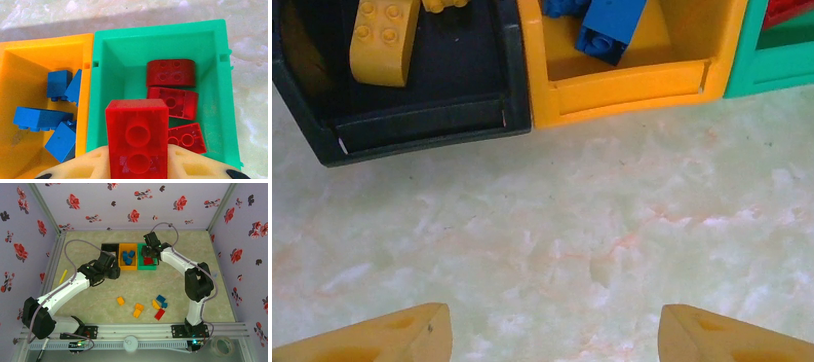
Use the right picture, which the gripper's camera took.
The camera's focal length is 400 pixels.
1. Depth of the black bin at <284, 80> from the viewer, in centimetres?
roughly 18.9 cm
2. left or right for the black bin at <284, 80>
left
